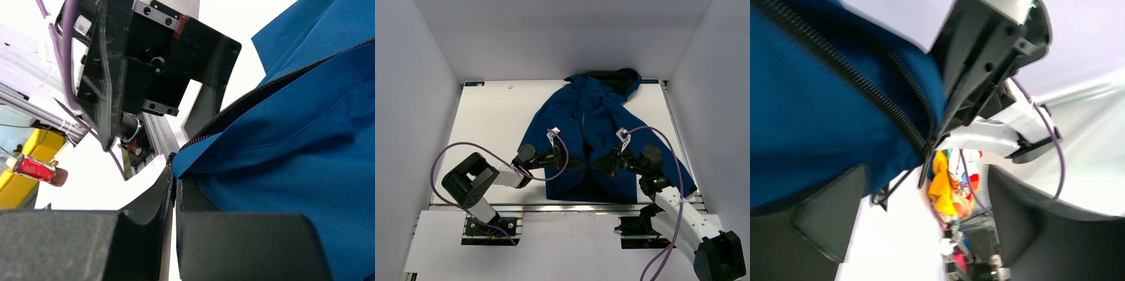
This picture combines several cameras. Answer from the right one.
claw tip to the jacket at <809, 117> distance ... 2.9 inches
